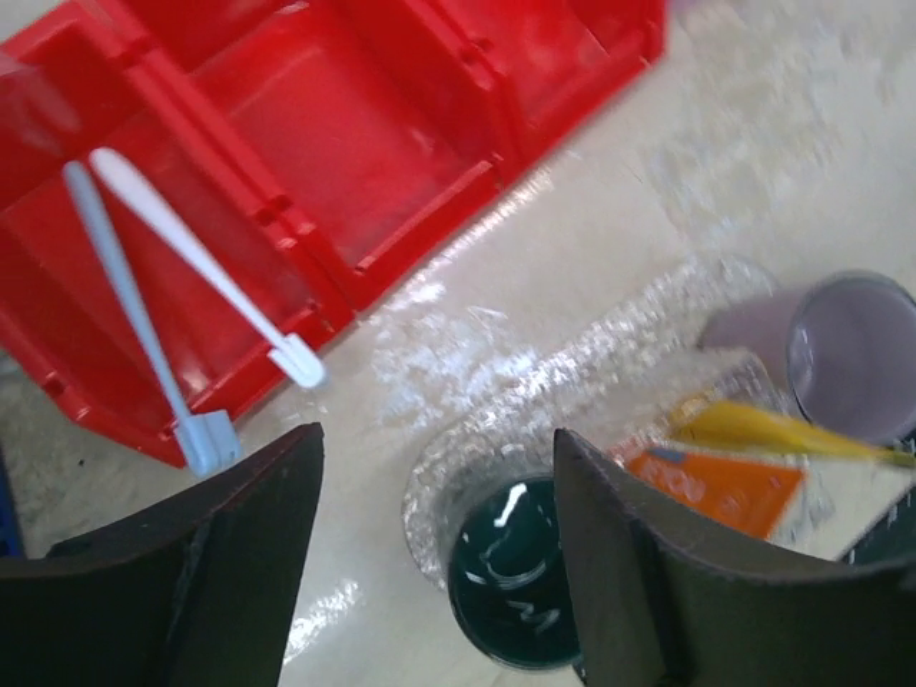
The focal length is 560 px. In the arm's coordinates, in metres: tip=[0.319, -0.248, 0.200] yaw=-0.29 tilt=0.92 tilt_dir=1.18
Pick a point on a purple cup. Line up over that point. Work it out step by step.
Purple cup: at (835, 339)
Spot straight below the gripper: (407, 412)
Error right in the image: about 0.257 m
Error up in the image: about 0.045 m
Image right, in the arm's axes = (cos(yaw), sin(yaw)) = (cos(-0.29), sin(-0.29)) = (0.958, -0.286)
Image up, in the arm's axes = (-sin(yaw), cos(yaw)) = (0.286, 0.958)
Move = error right * image right + error up * image up = 0.257 * (0.958, -0.286) + 0.045 * (0.286, 0.958) = (0.259, -0.030) m
New position = tip + move = (0.319, -0.248) + (0.259, -0.030) = (0.578, -0.278) m
Distance to move = sqrt(0.259^2 + (-0.030)^2) = 0.261 m
Lined up before moving (within 0.02 m)? 0.261 >= 0.02, so no
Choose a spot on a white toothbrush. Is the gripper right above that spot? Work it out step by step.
White toothbrush: at (116, 171)
Spot straight below the gripper: (407, 412)
Error right in the image: about -0.157 m
Error up in the image: about 0.126 m
Image right, in the arm's axes = (cos(yaw), sin(yaw)) = (cos(-0.29), sin(-0.29)) = (0.958, -0.286)
Image up, in the arm's axes = (-sin(yaw), cos(yaw)) = (0.286, 0.958)
Move = error right * image right + error up * image up = -0.157 * (0.958, -0.286) + 0.126 * (0.286, 0.958) = (-0.114, 0.166) m
New position = tip + move = (0.319, -0.248) + (-0.114, 0.166) = (0.205, -0.082) m
Distance to move = sqrt((-0.114)^2 + 0.166^2) = 0.201 m
Lined up (within 0.02 m)? 0.201 >= 0.02, so no
